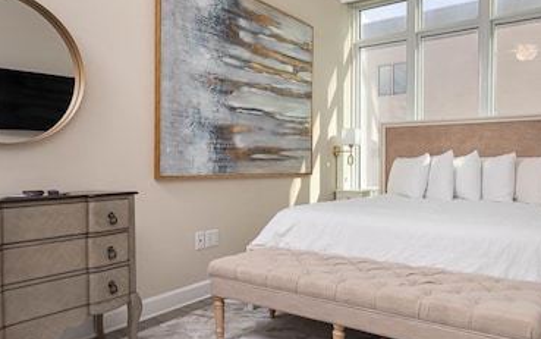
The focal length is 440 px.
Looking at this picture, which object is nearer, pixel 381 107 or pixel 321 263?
pixel 321 263

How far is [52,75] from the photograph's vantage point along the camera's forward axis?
2462mm

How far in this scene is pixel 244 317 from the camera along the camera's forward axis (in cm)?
284

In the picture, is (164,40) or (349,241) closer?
(349,241)

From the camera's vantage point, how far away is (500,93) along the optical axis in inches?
169

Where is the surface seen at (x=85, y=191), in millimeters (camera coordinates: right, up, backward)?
(-1014, -128, -2505)

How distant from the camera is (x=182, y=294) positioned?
10.3ft

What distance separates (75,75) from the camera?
2.55 meters

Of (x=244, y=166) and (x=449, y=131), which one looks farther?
(x=449, y=131)

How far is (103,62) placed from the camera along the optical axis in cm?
272

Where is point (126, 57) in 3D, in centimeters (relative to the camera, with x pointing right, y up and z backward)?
(-88, 69, -284)

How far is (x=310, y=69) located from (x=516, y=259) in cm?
300

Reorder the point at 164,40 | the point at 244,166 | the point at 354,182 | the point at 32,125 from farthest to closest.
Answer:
1. the point at 354,182
2. the point at 244,166
3. the point at 164,40
4. the point at 32,125

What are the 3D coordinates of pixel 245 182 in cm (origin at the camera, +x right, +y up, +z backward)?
(-20, -12, -374)

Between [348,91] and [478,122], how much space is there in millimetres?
1598

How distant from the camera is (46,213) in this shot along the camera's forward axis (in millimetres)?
2032

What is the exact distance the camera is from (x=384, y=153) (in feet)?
15.7

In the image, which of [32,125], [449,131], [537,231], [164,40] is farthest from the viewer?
[449,131]

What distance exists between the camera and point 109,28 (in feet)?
9.01

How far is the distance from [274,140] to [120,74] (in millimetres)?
1573

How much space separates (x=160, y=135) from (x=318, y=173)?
2.14 meters

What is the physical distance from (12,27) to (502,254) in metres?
2.65

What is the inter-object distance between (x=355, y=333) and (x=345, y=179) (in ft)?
9.35
